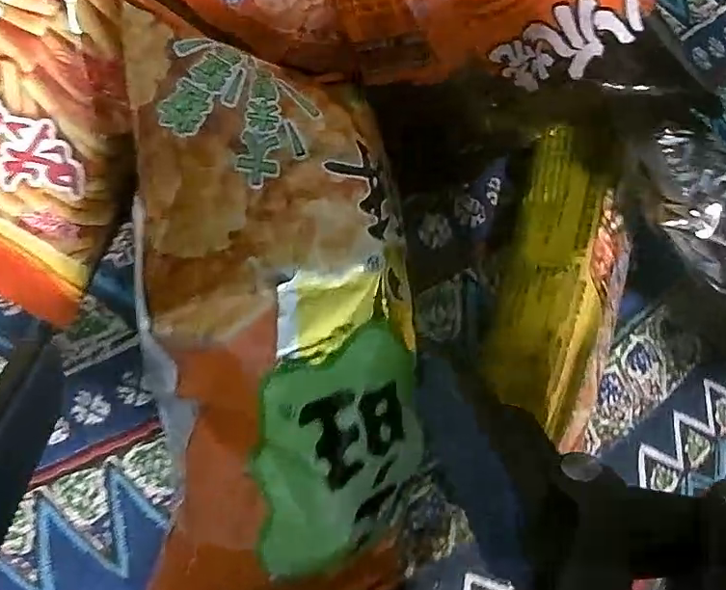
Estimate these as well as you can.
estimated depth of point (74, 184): 12.3 cm
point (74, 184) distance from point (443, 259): 10.7 cm
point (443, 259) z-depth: 17.9 cm
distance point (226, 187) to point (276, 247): 1.6 cm
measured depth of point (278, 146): 11.7 cm
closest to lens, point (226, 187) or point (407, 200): Point (226, 187)
